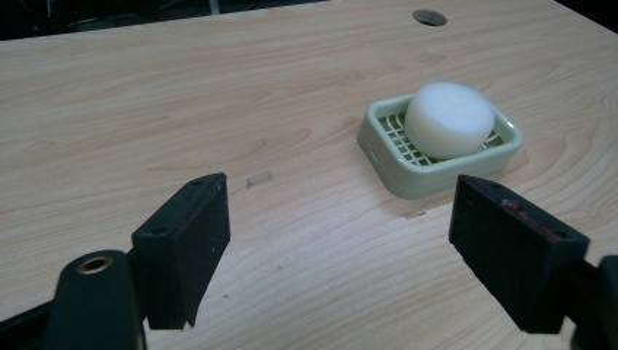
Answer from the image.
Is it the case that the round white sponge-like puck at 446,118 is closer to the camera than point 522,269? No.
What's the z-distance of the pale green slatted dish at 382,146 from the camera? 24.9 cm.
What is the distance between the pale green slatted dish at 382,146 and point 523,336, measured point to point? 15.5 cm.
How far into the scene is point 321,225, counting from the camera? 23.3 cm.
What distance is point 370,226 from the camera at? 23.6 cm.
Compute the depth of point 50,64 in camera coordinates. 32.0 cm.
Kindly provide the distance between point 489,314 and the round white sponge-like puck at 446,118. 13.8 cm.
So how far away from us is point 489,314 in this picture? 20.3 cm.
